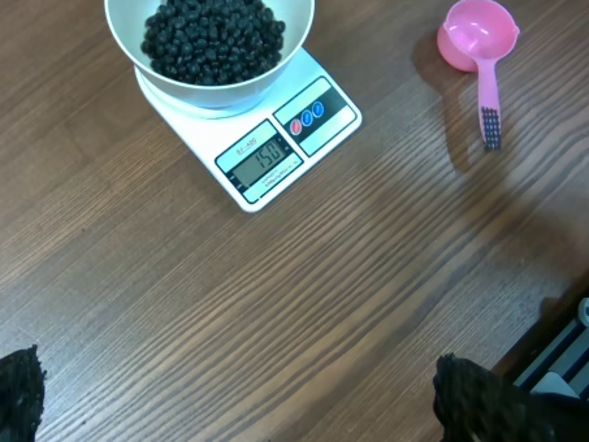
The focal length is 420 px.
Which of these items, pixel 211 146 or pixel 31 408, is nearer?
pixel 31 408

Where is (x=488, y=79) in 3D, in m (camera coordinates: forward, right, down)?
(0.432, 0.187, -0.137)

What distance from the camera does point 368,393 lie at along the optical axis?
38.4 cm

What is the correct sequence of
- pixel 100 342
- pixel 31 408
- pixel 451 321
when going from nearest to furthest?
pixel 31 408, pixel 100 342, pixel 451 321

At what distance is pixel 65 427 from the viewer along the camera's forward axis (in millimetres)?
336

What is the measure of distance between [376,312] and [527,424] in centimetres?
33.3

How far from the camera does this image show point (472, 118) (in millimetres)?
461

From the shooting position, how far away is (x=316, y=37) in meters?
0.455

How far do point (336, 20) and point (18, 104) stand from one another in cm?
34.0

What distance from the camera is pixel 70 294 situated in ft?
1.178

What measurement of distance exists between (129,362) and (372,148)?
1.009ft

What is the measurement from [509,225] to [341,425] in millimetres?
254

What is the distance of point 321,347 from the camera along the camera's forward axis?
0.385 m

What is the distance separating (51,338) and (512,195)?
46.2 cm

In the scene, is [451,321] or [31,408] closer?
[31,408]

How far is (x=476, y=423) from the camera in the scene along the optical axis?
0.088 meters

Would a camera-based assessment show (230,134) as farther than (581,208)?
No

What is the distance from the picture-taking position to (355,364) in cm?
38.7

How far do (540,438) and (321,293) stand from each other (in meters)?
0.328

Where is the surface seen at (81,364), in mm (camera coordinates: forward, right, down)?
(348, -186, 126)

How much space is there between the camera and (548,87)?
19.03 inches

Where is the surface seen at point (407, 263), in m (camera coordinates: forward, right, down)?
(0.416, 0.106, 0.040)

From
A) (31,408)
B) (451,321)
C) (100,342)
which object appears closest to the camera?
(31,408)
